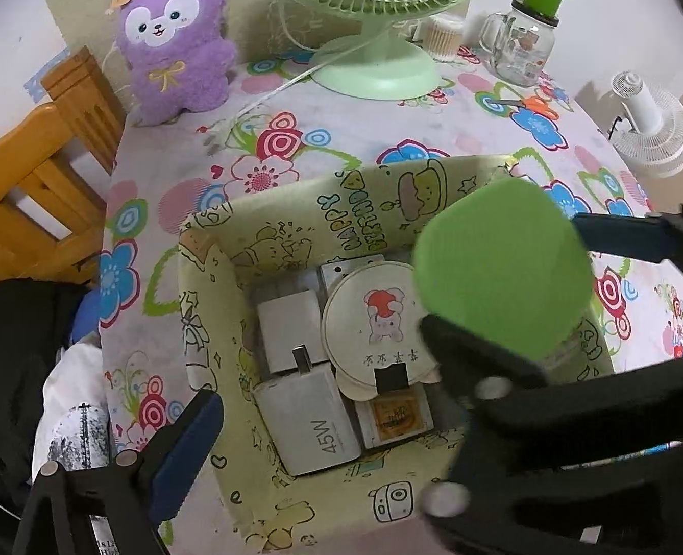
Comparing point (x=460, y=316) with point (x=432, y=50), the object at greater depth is point (x=432, y=50).
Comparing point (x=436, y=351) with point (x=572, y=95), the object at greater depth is point (x=572, y=95).
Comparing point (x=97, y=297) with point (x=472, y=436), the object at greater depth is point (x=97, y=297).
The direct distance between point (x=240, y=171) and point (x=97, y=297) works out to 52.3 cm.
